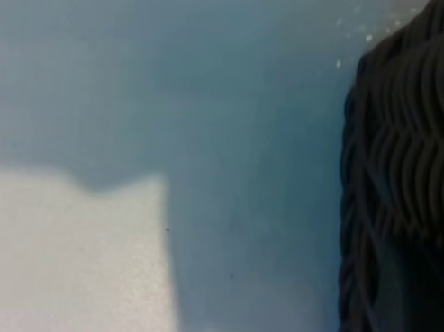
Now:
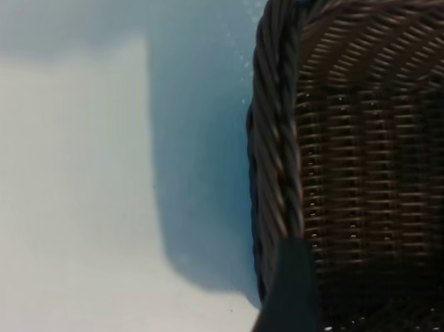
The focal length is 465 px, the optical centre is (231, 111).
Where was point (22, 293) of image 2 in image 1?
out of view
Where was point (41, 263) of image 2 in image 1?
out of view
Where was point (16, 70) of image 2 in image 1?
out of view
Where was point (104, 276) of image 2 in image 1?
out of view
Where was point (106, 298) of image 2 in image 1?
out of view
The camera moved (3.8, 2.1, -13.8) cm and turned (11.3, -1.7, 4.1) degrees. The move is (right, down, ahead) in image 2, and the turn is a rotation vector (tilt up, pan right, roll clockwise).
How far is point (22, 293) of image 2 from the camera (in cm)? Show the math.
Match in image 1: out of view, so can't triangulate
Depth by eye ≈ 19.5 cm
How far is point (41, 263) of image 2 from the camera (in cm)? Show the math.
Match in image 1: out of view, so can't triangulate
Depth by eye ≈ 19.8 cm
